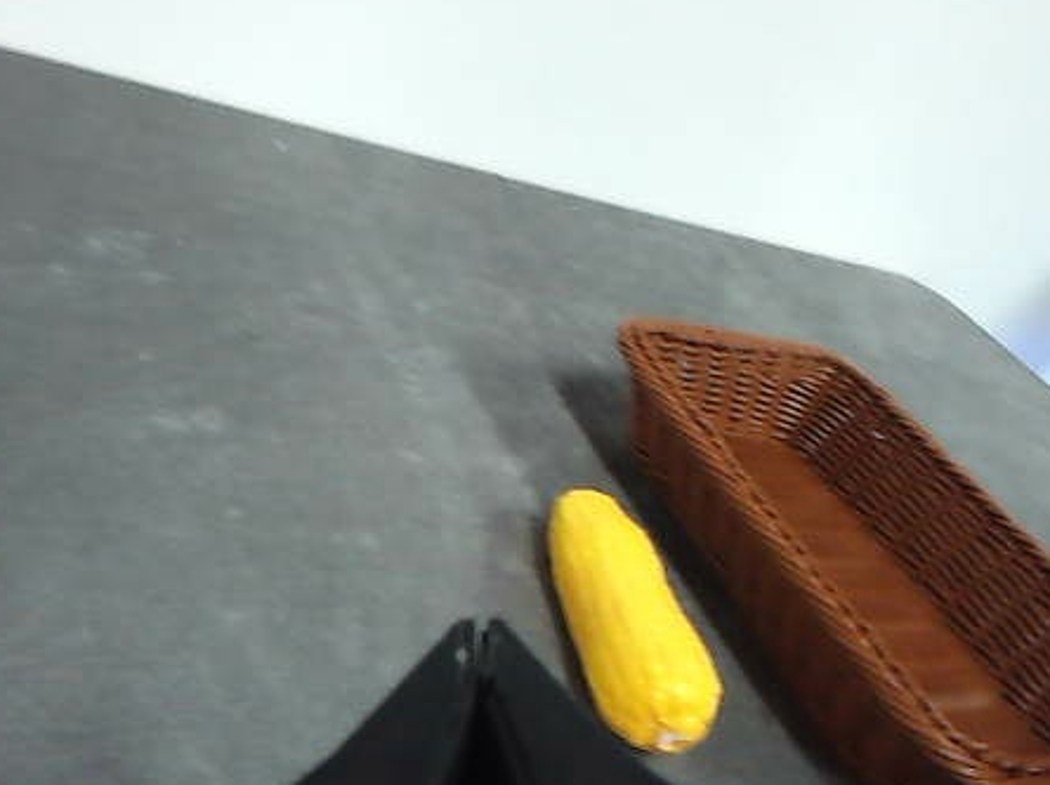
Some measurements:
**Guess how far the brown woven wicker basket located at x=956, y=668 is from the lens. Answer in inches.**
20.8 inches

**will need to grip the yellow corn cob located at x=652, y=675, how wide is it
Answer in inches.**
1.7 inches

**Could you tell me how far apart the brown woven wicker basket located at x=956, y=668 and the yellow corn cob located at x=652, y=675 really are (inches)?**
9.0 inches

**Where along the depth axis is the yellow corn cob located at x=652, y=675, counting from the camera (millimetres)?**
382 millimetres

